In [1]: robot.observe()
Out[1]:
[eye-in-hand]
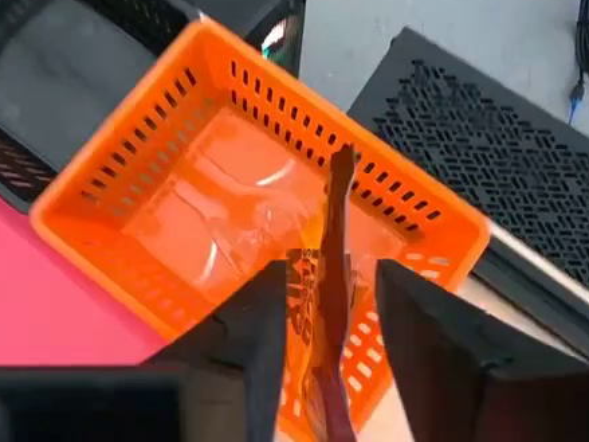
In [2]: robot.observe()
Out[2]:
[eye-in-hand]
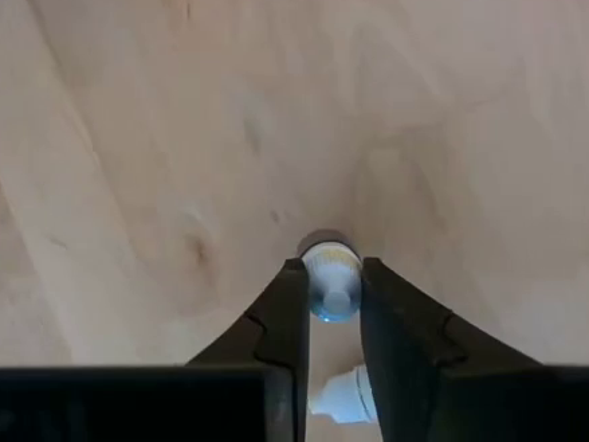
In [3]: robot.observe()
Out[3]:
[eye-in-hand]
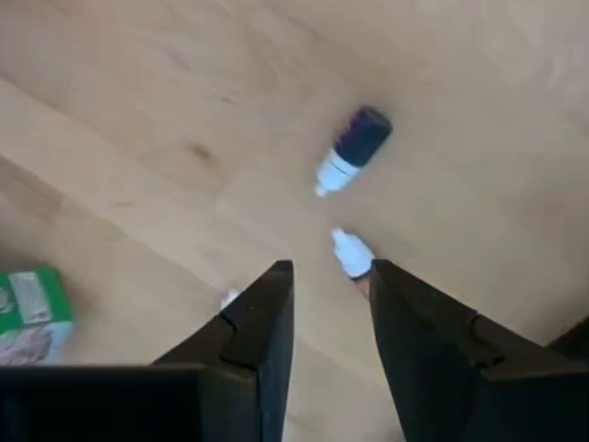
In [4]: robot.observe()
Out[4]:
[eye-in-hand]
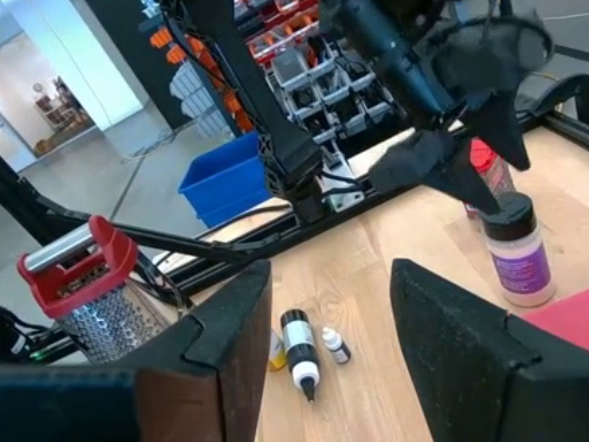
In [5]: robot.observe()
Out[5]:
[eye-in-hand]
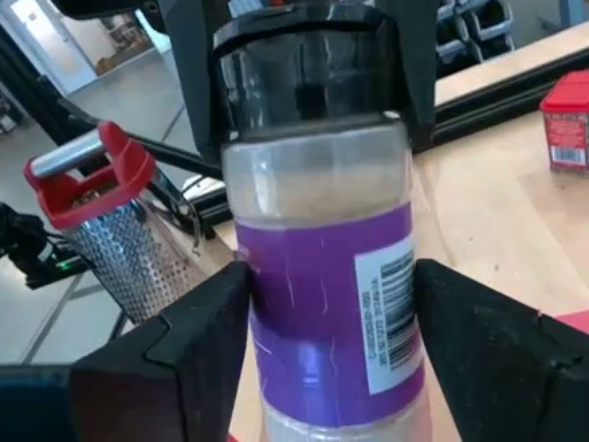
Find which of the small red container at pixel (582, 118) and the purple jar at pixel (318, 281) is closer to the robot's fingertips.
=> the purple jar
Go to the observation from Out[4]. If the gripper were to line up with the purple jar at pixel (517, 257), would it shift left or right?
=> right
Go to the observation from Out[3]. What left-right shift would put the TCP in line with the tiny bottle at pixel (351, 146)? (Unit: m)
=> right 0.018 m
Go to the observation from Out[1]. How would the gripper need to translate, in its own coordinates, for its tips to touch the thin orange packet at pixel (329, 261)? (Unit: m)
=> left 0.000 m / up 0.005 m / back 0.001 m
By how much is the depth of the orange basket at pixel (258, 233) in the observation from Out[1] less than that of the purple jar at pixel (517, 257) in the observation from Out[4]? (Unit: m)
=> 0.166 m
